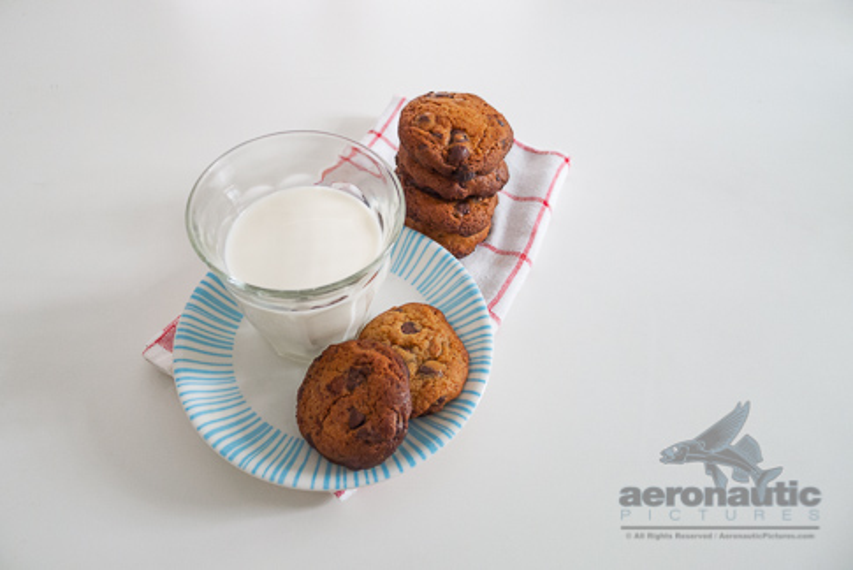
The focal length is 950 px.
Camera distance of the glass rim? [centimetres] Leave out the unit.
40.6
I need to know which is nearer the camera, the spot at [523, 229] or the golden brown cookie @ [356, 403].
golden brown cookie @ [356, 403]
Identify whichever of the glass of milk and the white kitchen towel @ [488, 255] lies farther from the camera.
white kitchen towel
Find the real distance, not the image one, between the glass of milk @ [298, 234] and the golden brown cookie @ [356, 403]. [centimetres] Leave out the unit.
8.8
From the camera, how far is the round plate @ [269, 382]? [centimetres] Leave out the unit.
45.4
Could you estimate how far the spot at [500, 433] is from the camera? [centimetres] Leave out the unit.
46.8
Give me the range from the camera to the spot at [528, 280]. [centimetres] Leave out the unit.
52.9
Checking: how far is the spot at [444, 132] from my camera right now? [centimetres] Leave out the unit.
48.2
